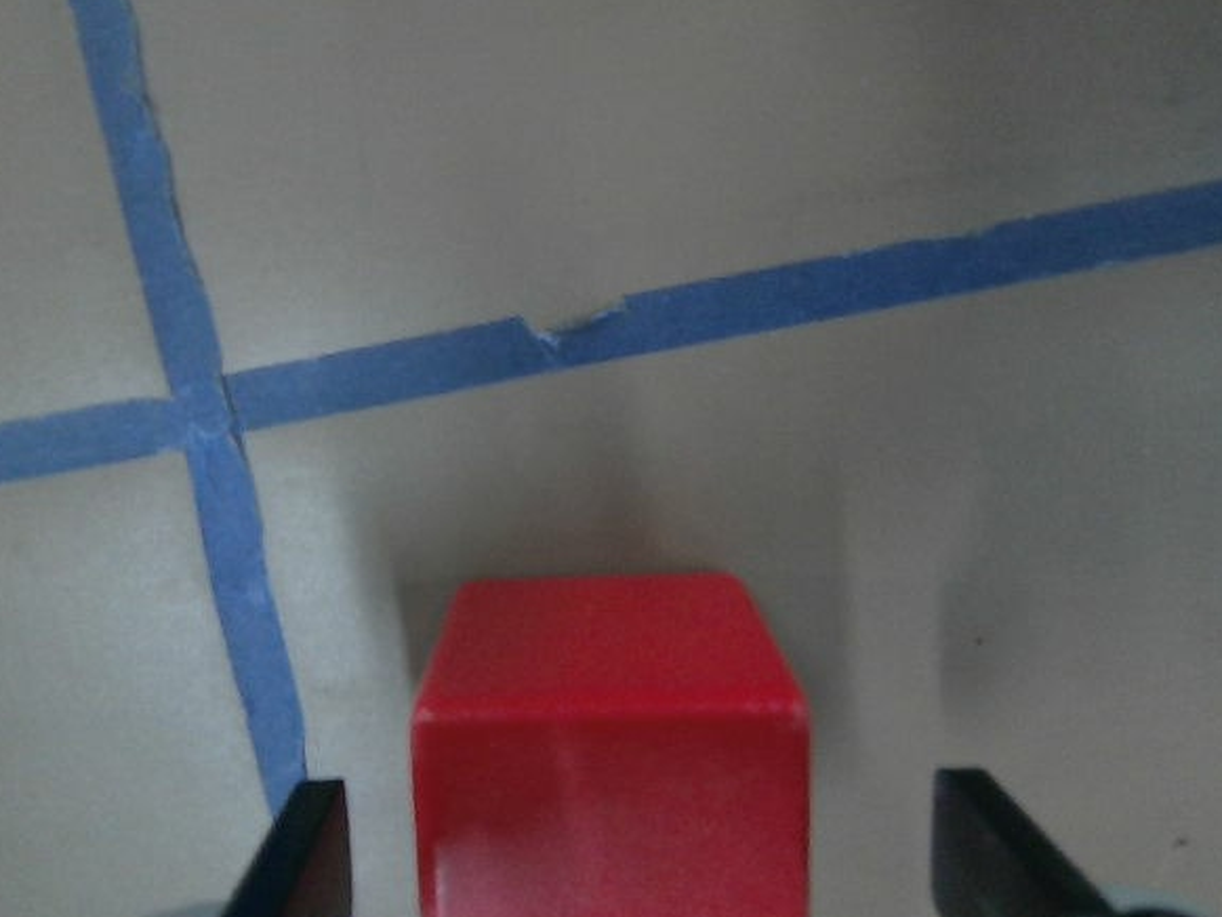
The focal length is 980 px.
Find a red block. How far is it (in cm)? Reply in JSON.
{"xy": [611, 726], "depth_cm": 11.9}
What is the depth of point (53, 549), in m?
0.167
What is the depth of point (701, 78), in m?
0.152
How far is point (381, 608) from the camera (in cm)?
16.8
